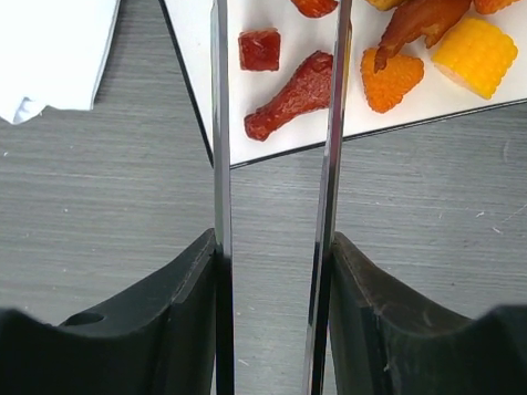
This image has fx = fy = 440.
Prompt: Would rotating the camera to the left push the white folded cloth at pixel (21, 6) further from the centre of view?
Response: no

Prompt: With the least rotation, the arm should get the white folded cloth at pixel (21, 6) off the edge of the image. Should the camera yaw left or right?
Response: right

